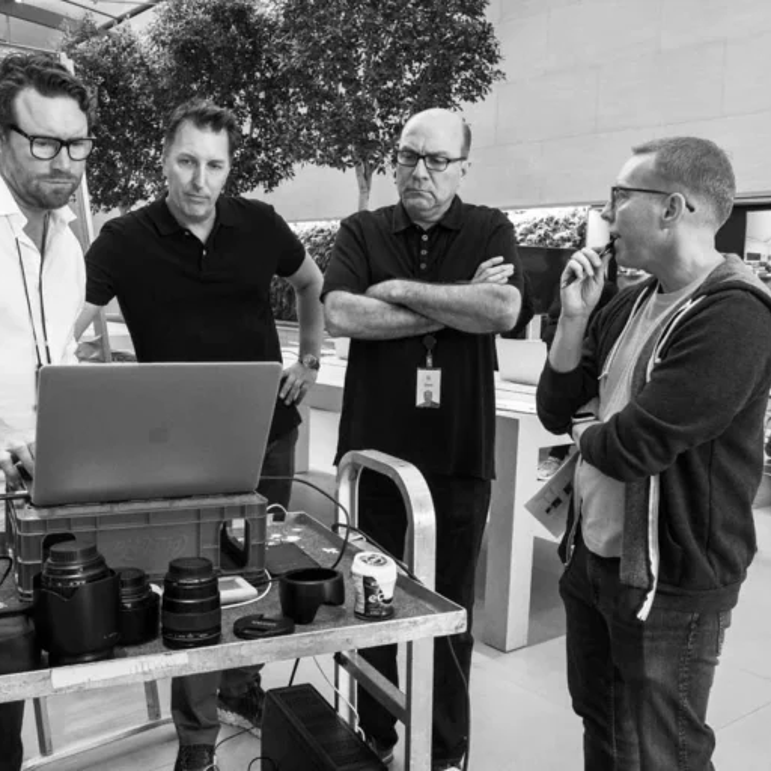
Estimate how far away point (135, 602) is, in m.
1.14
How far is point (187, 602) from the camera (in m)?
1.14
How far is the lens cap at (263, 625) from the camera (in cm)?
121.8
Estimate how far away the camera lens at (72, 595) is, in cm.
109.9
